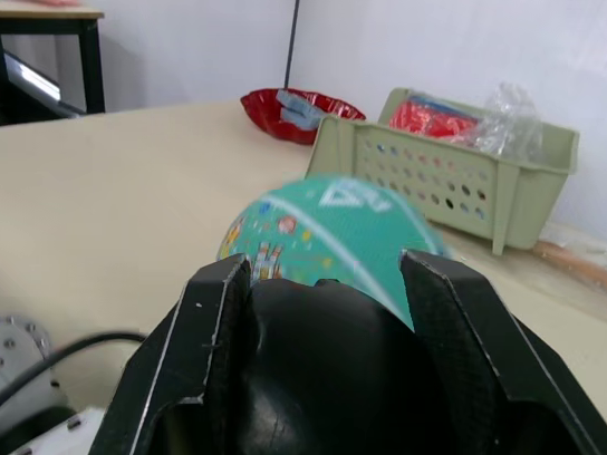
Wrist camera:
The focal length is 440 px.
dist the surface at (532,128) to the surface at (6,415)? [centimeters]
Approximately 58 cm.

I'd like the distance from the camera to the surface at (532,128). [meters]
0.53 m, roughly.

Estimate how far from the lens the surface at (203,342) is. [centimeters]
6 cm or so.

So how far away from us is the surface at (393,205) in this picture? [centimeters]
That's 27 cm.

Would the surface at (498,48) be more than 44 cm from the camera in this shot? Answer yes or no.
Yes.

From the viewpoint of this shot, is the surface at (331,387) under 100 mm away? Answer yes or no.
Yes.

